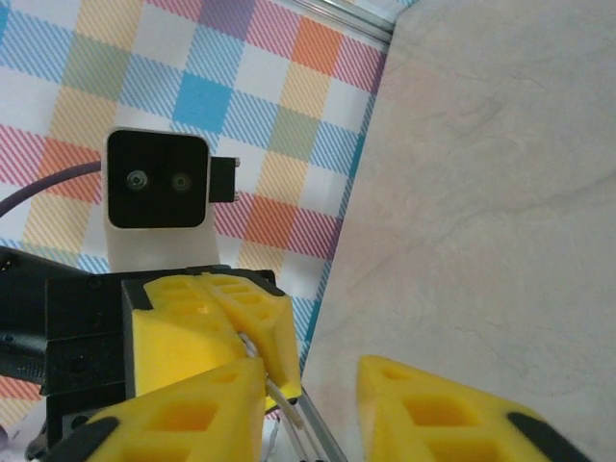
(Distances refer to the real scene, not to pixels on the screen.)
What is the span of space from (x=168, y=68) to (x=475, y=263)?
583mm

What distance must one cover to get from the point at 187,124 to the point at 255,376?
2.162 feet

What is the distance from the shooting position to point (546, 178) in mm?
323

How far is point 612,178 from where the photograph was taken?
27.2 centimetres

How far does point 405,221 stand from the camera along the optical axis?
51.0cm

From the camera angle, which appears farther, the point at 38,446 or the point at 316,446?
the point at 316,446

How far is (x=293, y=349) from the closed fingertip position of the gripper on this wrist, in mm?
20

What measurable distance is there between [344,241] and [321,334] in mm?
171

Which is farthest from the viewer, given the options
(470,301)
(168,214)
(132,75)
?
(132,75)

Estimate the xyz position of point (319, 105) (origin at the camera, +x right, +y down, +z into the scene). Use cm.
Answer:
(3.0, -24.9, 74.0)

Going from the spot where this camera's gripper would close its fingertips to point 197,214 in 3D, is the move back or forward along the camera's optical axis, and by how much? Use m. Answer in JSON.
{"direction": "forward", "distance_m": 0.079}

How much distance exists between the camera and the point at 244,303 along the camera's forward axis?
0.127 meters

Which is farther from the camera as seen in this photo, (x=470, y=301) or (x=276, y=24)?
(x=276, y=24)

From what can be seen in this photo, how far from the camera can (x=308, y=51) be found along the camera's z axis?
72.4cm

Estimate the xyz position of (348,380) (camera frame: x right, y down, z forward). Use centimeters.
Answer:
(6.6, 21.5, 54.8)

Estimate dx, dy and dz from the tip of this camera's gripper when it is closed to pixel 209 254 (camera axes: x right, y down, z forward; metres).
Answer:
(-0.047, -0.024, 0.089)

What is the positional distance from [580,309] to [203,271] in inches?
10.63

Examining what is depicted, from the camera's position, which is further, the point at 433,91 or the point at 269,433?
the point at 269,433

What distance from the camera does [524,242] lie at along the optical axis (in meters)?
0.329

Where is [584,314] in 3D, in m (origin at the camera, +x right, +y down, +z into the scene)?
(0.201, 0.059, 0.268)

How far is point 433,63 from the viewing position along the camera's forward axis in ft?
1.766

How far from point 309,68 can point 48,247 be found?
1.844 feet

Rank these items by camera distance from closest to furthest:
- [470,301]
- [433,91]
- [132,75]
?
[470,301], [433,91], [132,75]

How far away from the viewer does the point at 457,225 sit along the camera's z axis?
0.412 metres

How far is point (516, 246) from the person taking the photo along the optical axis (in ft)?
1.100

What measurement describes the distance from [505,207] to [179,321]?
1.126 ft

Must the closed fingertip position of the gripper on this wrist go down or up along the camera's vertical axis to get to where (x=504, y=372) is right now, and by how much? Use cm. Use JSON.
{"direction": "down", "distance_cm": 8.3}
